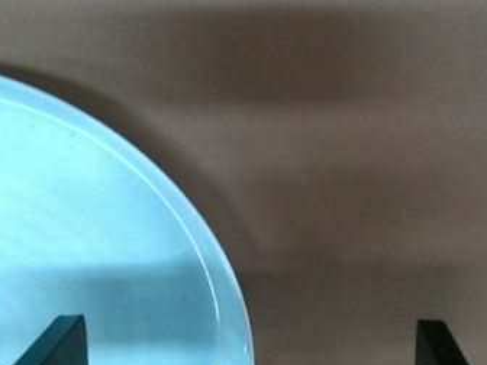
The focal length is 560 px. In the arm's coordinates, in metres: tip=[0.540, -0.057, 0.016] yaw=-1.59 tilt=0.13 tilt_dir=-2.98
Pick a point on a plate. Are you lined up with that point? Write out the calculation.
Plate: pixel (2, 259)
Going straight down, the gripper lands at: (258, 295)
Gap right in the picture: about -0.080 m
Gap up in the picture: about 0.016 m
Picture right, in the arm's axes = (cos(yaw), sin(yaw)) = (cos(-1.59), sin(-1.59)) = (-0.019, -1.000)
Picture up, in the arm's axes = (-sin(yaw), cos(yaw)) = (1.000, -0.019)
Move = gap right * picture right + gap up * picture up = -0.080 * (-0.019, -1.000) + 0.016 * (1.000, -0.019) = (0.018, 0.080) m
Goal = tip + move = (0.540, -0.057) + (0.018, 0.080) = (0.558, 0.023) m
Distance to move = sqrt(0.018^2 + 0.080^2) = 0.082 m
Lined up (within 0.02 m)? 0.082 >= 0.02, so no
